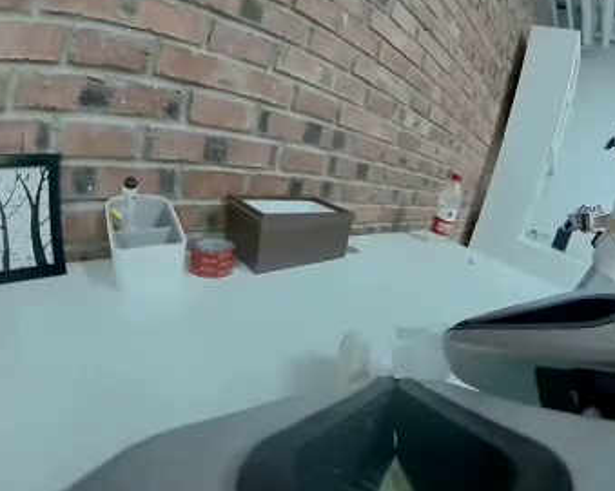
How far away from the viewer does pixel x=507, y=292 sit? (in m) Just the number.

0.500

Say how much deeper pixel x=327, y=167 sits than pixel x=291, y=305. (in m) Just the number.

0.231

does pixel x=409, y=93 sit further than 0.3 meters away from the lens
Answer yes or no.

Yes.

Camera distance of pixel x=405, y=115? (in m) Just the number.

0.685

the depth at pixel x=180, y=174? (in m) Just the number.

0.432

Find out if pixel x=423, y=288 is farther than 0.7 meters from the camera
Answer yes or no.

No.

